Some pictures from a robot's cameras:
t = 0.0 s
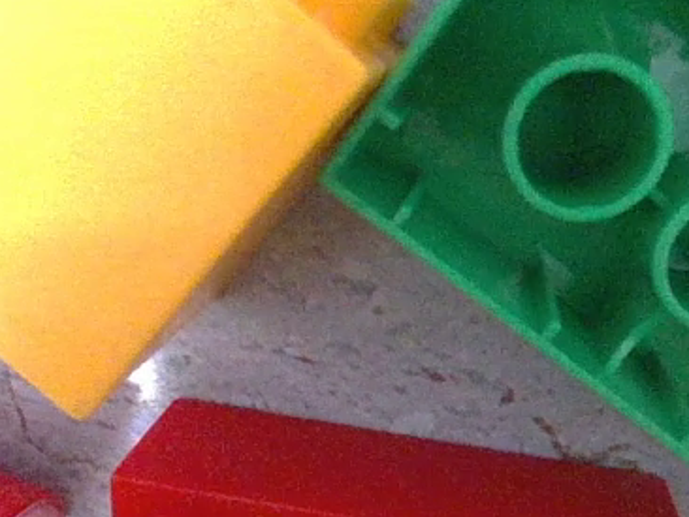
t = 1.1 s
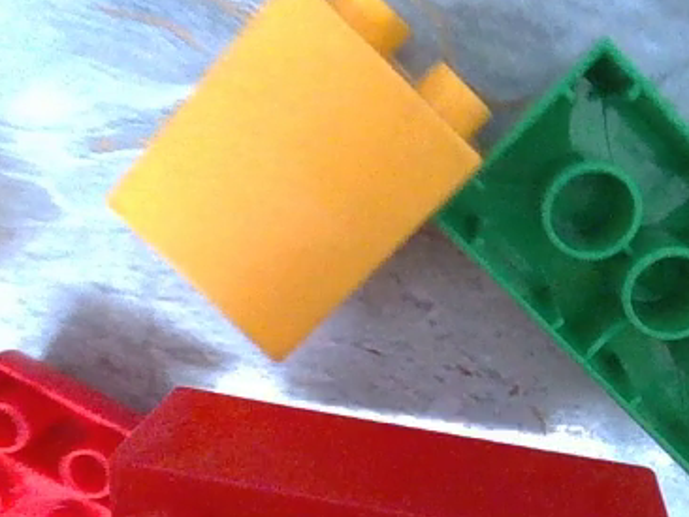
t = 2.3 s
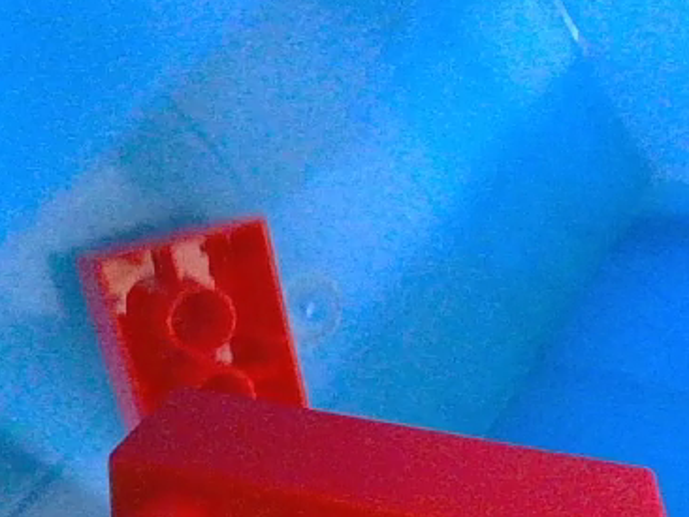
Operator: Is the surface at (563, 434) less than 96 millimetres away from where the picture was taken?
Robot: no
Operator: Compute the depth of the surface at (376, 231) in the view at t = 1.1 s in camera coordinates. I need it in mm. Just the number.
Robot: 94
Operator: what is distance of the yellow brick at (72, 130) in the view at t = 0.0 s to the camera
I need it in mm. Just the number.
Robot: 55
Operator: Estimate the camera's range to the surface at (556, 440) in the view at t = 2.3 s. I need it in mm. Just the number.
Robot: 177
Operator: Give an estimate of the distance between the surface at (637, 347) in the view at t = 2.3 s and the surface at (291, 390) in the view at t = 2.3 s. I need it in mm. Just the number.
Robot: 94
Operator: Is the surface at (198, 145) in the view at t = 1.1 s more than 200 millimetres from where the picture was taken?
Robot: no
